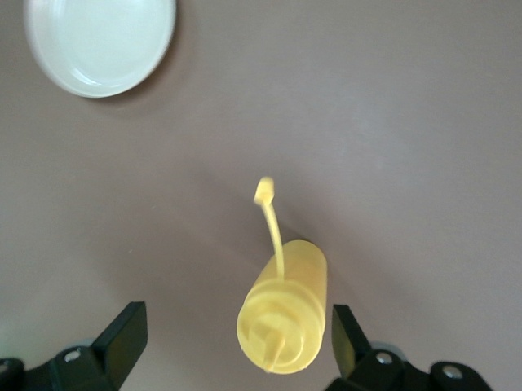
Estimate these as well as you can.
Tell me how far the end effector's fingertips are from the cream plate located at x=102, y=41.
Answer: 40.2 centimetres
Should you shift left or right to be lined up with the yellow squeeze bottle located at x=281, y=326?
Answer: right
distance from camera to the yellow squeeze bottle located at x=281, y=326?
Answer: 21.0 centimetres
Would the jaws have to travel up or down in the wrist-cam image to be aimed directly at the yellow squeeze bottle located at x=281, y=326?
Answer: down
